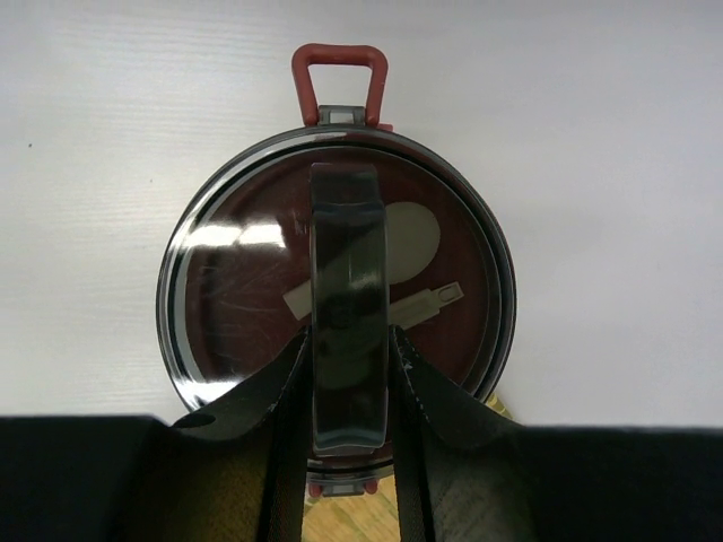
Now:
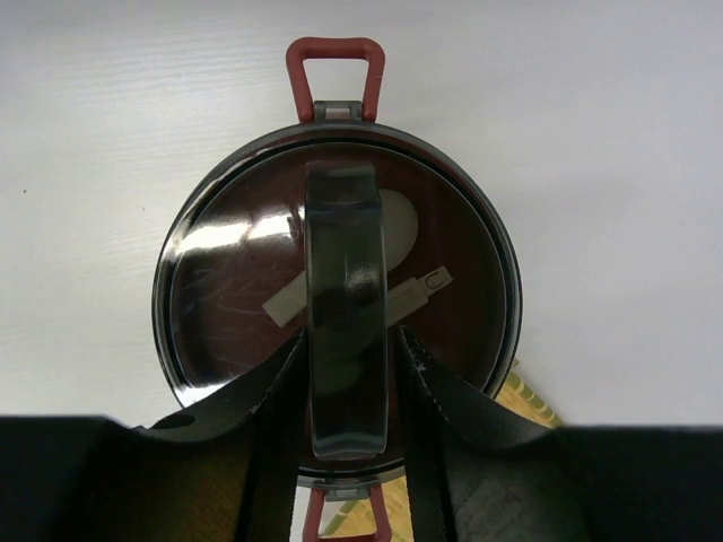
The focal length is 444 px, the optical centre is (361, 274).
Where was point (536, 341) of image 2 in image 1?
[512, 359]
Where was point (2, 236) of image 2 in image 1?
[0, 188]
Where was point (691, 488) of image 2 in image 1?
on the gripper
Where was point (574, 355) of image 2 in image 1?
[546, 376]
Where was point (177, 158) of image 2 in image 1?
[193, 135]
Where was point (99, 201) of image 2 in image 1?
[107, 167]
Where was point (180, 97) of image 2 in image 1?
[203, 75]
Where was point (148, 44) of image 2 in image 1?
[178, 17]
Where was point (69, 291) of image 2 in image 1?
[63, 253]
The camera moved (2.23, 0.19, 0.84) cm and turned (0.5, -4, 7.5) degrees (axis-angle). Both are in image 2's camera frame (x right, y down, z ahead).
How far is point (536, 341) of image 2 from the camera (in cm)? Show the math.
Same point in image 1: (512, 359)
Lens distortion: small
Without the rotation = (512, 359) rotated by (-0.5, 4, -7.5) degrees = (558, 342)
Shift in x = 558 - 536 = 22 px
Pixels from centre = 558 - 361 = 197 px
Depth = (focal length · move right - pixels from centre · move ahead) / shift = (444 · 2.23 - 197 · 0.84) / 22 = (990.12 - 165.48) / 22 = 824.64 / 22 = 37.5 cm
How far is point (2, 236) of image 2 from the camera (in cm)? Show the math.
Same point in image 1: (0, 188)
Lens distortion: small
Without the rotation = (0, 188) rotated by (-0.5, 4, -7.5) degrees = (42, 240)
Shift in x = 42 - 2 = 40 px
Pixels from centre = 42 - 361 = -319 px
Depth = (focal length · move right - pixels from centre · move ahead) / shift = (444 · 2.23 - (-319) · 0.84) / 40 = (990.12 - (-267.96)) / 40 = 1258.08 / 40 = 31.5 cm
